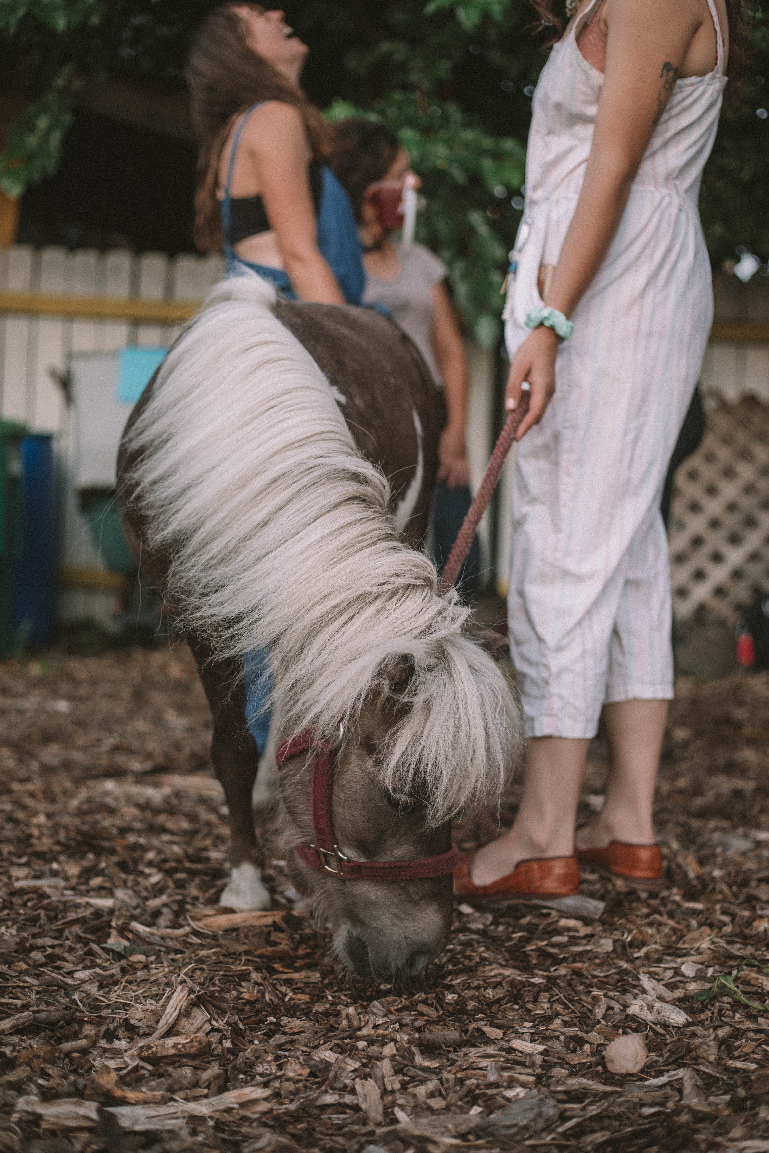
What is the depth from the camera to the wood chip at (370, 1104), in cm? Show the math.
Edge pixels: (365, 1079), (375, 1125)
Physical span parallel to the image plane ≈ 7.0 cm
Span in the image = √((375 − 365)² + (1125 − 1079)²) = 47 px
Focal length ≈ 950 px
Distance = focal length × physical span / span in the image = 950 × 7.0 / 47 = 141.5 cm
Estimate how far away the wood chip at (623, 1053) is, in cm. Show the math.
Edge pixels: (604, 1053), (647, 1053)
Physical span parallel to the image plane ≈ 7.1 cm
Span in the image = 647 − 604 = 43 px
Distance = focal length × physical span / span in the image = 950 × 7.1 / 43 = 156.9 cm
